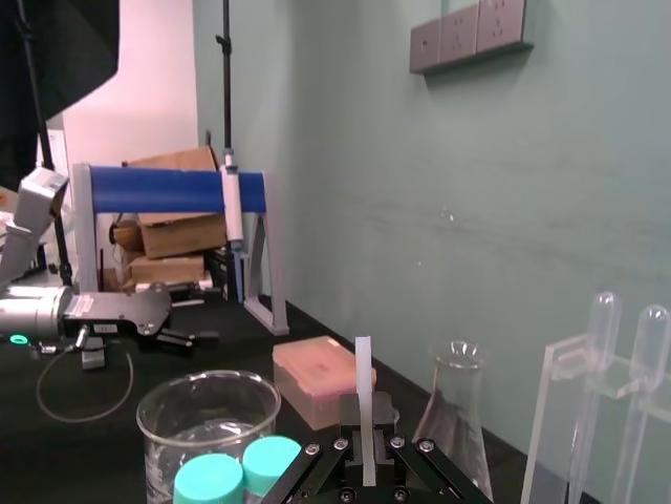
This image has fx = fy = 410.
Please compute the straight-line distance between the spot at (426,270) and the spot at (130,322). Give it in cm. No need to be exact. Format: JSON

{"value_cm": 65}

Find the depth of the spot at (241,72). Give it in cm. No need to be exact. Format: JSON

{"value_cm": 179}

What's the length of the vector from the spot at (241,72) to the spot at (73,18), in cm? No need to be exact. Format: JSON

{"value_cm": 77}

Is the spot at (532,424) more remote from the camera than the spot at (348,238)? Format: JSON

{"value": false}

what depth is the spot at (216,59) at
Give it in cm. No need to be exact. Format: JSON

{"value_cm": 215}

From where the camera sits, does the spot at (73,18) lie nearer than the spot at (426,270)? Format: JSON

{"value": false}

